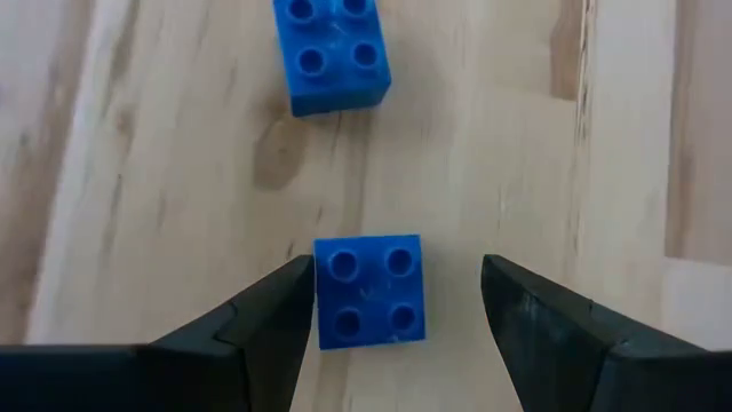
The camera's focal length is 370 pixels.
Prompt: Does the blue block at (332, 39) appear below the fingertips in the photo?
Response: No.

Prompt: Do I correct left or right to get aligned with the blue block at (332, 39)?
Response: left

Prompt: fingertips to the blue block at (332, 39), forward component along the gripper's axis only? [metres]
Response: 0.025 m more.

